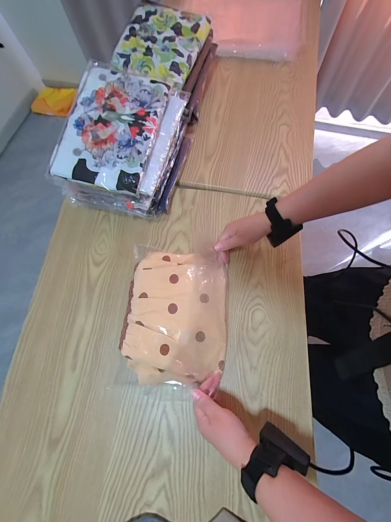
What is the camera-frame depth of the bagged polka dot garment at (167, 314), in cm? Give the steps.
Edge pixels: (172, 252), (172, 383)
Actual size across the line of sight ≈ 26.0 cm
Size in the image = 383 − 252 = 131 px
Focal length ≈ 220 px
Depth = focal length × actual size ÷ size in the image = 220 × 26.0 ÷ 131 = 43.7 cm
